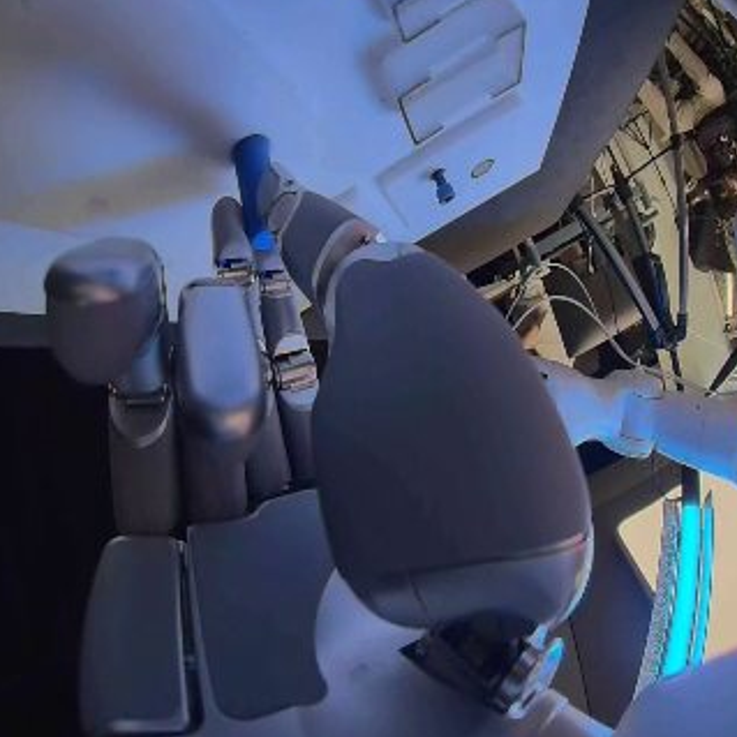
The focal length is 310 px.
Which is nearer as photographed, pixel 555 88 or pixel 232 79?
pixel 232 79

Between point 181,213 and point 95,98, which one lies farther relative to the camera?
point 181,213

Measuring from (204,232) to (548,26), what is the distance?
235 mm

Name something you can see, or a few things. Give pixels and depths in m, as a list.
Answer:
- small blue pin [250, 181]: 0.110 m

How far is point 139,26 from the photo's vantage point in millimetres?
55

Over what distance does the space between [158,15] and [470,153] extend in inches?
8.39

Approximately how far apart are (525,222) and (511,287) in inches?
46.47

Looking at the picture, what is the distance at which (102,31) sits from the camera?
4.9 cm

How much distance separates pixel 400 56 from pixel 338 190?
0.099 meters

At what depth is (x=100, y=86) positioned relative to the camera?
0.210 feet

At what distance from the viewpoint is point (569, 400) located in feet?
1.228

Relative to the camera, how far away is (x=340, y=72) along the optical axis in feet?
0.366

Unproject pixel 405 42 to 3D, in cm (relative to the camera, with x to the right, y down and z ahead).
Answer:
(1.7, -10.2, 9.4)

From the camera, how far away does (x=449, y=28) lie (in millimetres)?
92

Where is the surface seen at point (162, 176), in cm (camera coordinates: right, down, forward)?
(-10.0, -7.2, 11.7)

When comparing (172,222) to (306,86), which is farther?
(172,222)

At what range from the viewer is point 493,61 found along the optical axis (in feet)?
0.360

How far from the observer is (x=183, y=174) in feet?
0.403
